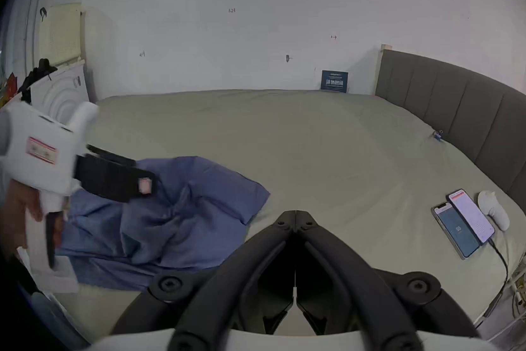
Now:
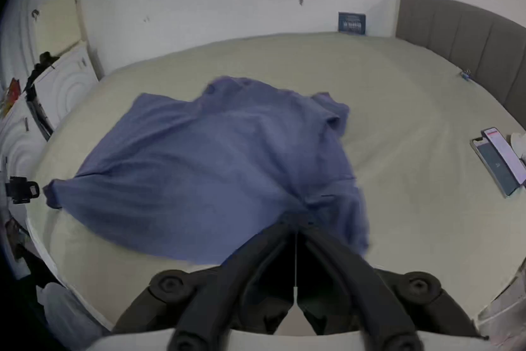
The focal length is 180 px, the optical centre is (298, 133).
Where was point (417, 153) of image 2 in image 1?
[372, 230]
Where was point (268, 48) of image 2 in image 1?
[251, 105]
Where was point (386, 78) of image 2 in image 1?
[357, 147]
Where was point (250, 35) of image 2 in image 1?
[236, 87]
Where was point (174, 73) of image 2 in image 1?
[161, 119]
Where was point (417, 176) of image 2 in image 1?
[367, 253]
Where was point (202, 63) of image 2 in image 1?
[188, 113]
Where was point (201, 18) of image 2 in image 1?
[192, 63]
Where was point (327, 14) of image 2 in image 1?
[311, 71]
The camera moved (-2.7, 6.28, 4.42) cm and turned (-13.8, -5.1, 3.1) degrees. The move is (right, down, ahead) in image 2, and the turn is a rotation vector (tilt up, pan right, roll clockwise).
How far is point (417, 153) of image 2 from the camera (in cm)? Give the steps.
Match in image 1: (372, 230)
Lens distortion: too large to triangulate
Estimated depth: about 24.3 cm
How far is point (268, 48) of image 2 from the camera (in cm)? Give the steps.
Match in image 1: (251, 105)
Lens distortion: too large to triangulate
Estimated depth: about 74.0 cm
